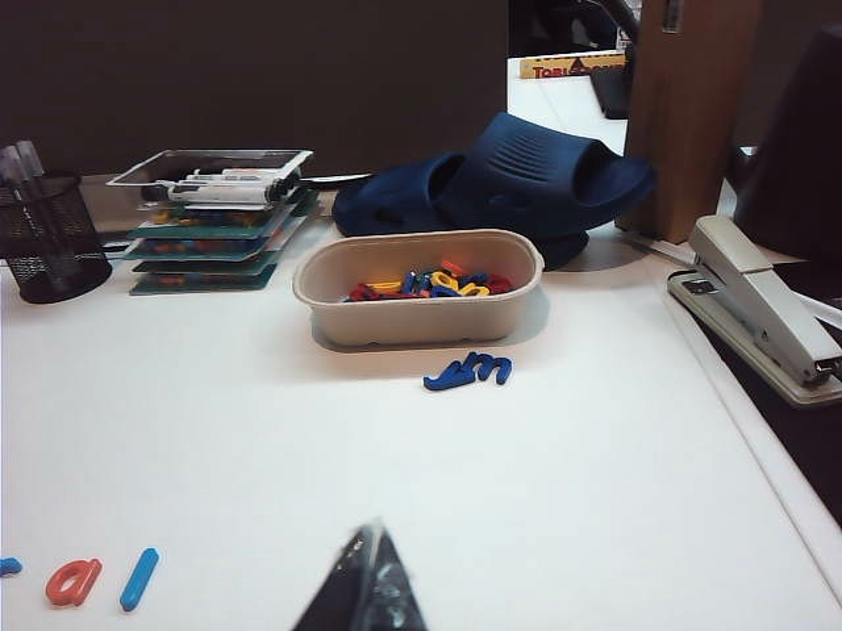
Question: Please estimate how far the stapler at (734, 292) lies ahead of the gripper tips along its pointing axis. Answer in meters. A rough figure will do. Reply in plain English.
Answer: It's 0.31 metres.

Question: Operator question: is the stapler at (734, 292) on the right of the gripper? Yes or no?
Answer: Yes

